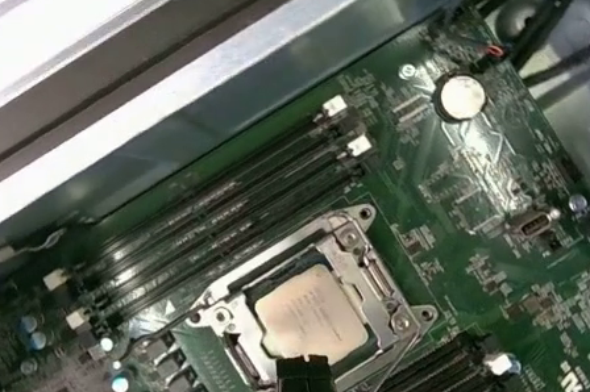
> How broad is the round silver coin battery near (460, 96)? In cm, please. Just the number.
2.3
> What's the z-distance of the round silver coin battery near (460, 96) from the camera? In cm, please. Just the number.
24.0
